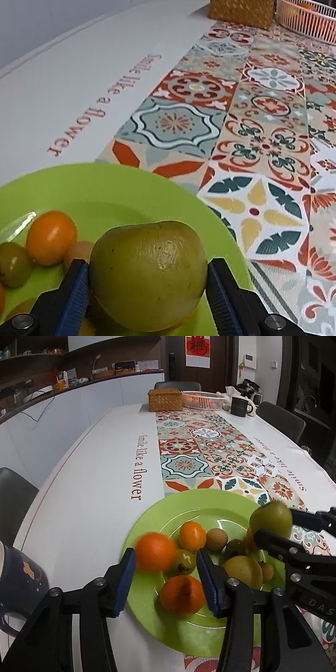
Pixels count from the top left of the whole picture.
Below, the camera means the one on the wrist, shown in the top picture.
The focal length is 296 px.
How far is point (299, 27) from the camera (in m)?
0.602
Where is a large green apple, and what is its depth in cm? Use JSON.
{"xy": [148, 273], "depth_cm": 9.9}
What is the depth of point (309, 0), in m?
0.686
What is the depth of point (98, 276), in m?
0.107
